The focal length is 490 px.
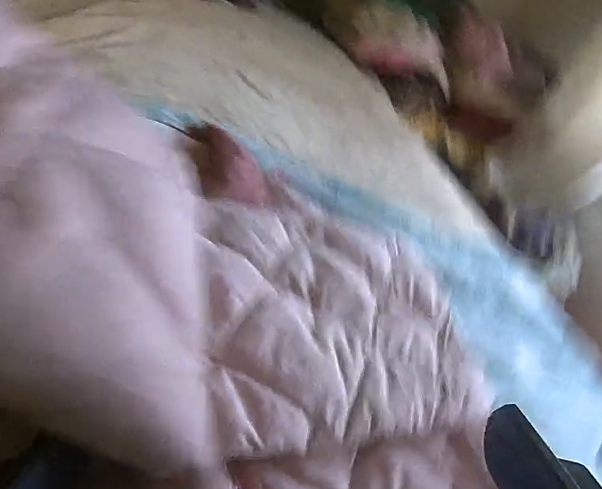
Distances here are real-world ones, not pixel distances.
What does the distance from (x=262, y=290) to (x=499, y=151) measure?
6.115ft

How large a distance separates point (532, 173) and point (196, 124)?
5.529 ft

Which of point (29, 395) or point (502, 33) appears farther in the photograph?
point (502, 33)

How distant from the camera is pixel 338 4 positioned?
168.6 cm

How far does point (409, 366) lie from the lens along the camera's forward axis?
306 mm

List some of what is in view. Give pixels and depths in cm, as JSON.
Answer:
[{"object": "pink quilted jacket", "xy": [349, 408], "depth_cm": 24.6}]

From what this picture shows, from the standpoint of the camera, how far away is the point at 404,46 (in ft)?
5.132

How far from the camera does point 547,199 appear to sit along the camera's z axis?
5.836ft

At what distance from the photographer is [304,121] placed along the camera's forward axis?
29.94 inches

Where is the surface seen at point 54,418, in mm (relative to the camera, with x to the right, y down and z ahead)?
(-51, 35, 86)

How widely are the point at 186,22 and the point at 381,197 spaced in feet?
1.742

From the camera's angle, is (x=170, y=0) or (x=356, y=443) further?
(x=170, y=0)

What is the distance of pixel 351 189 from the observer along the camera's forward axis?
24.66 inches

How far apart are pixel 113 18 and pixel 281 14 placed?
1.037 metres

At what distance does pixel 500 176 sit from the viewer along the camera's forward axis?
1.776 meters

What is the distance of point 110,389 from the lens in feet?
0.292

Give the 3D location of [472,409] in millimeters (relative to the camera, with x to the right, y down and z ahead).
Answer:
(125, 117, 322)

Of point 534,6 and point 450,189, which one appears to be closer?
point 450,189
